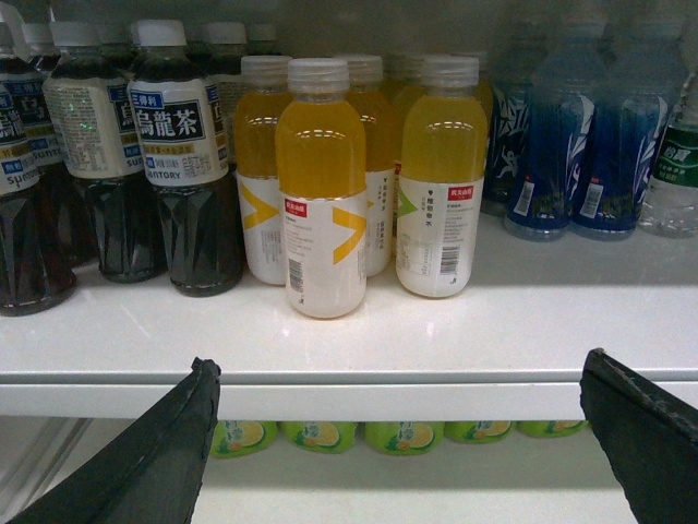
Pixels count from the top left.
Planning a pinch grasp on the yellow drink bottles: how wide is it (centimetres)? 6.0
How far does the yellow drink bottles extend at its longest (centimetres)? 18.2
